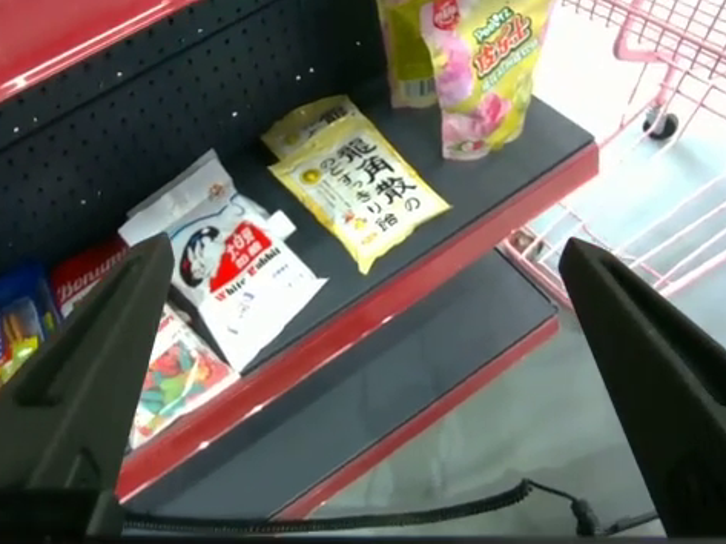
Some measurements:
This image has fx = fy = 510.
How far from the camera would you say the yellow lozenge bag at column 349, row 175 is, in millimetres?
It's roughly 613 mm from the lens.
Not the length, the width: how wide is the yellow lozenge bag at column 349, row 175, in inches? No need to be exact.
About 5 in, judging by the image.
